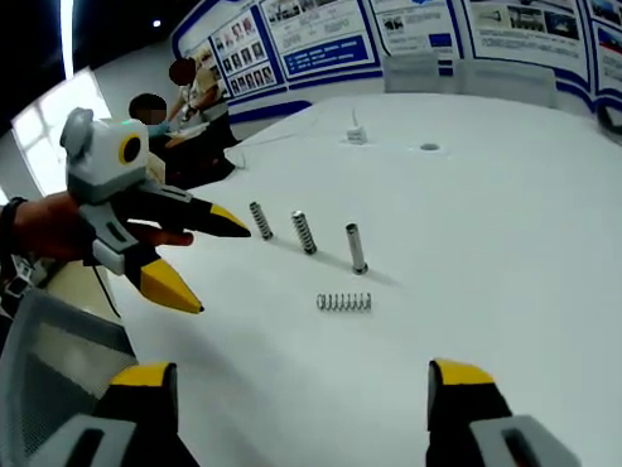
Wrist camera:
I'm trying to figure out if the spot at pixel (222, 340) or the spot at pixel (322, 14) is closer to the camera. Which? Reply in plain English. The spot at pixel (222, 340) is the nearer one.
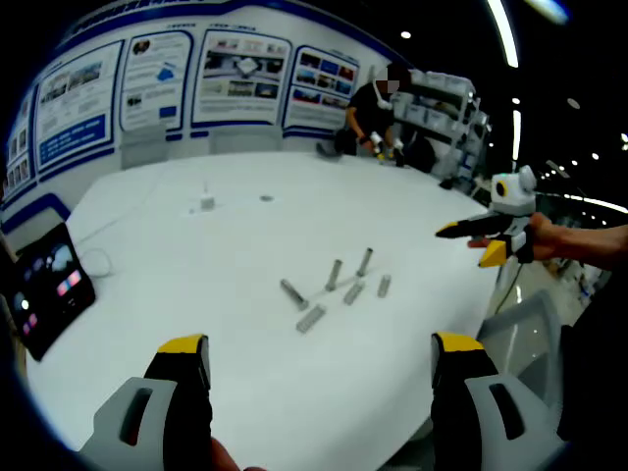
I'm trying to figure out if the spot at pixel (398, 354) or the spot at pixel (153, 155) is closer to the camera. Which? Reply in plain English. The spot at pixel (398, 354) is the nearer one.
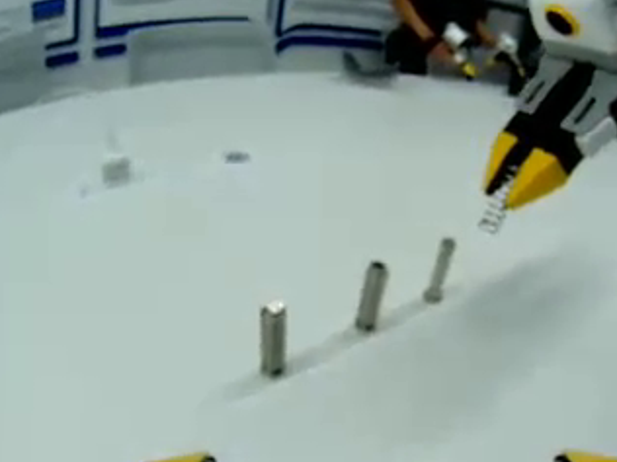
I'm trying to figure out if the spot at pixel (96, 30) or the spot at pixel (446, 154) is closer to the camera. Which? Reply in plain English. The spot at pixel (446, 154) is the nearer one.
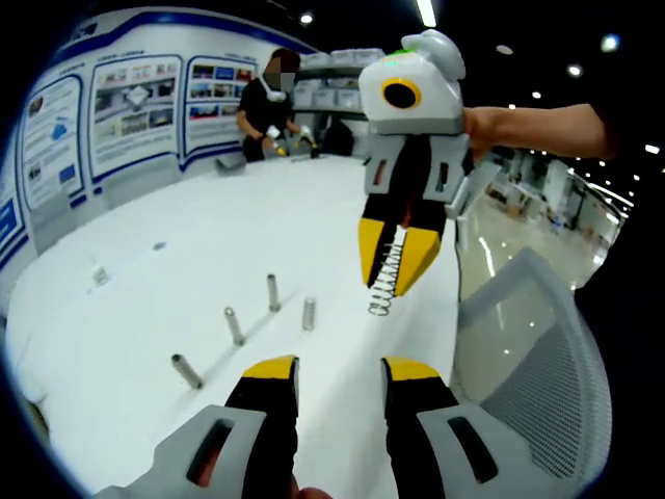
I'm trying to figure out if the spot at pixel (349, 74) or the spot at pixel (380, 408) is closer to the camera. Which? Reply in plain English. The spot at pixel (380, 408) is the nearer one.
